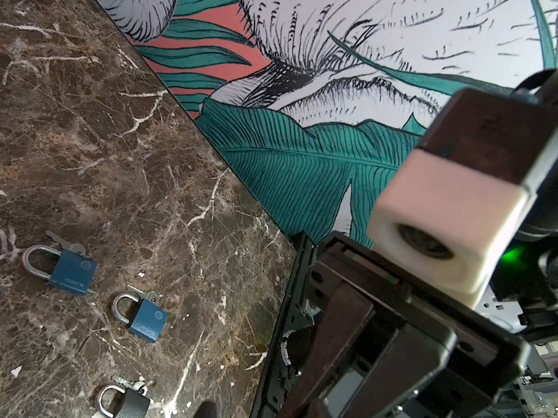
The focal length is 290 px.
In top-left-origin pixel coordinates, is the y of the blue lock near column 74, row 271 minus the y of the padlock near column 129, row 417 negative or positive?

negative

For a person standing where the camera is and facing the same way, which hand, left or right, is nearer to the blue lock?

left

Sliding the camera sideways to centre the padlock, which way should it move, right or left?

left

